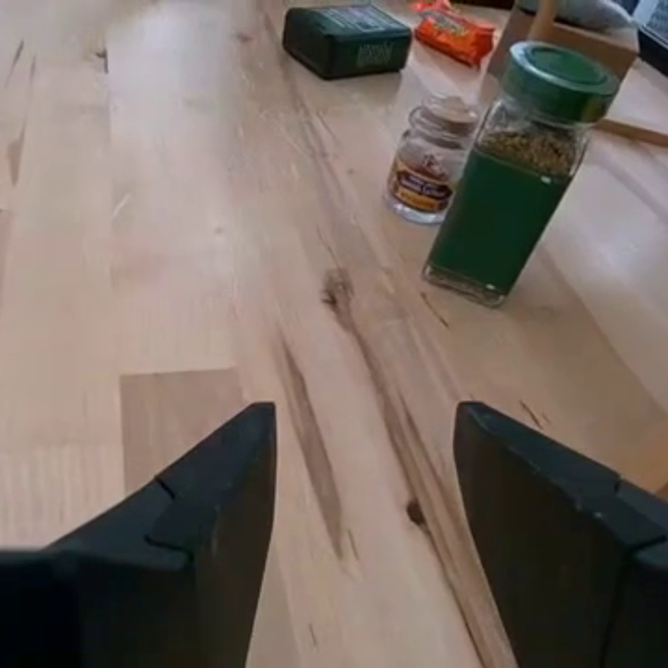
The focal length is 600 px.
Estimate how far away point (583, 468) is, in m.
0.077
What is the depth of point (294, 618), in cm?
17.5
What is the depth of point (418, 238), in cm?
32.1
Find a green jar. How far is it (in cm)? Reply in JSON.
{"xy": [553, 101], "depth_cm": 22.4}
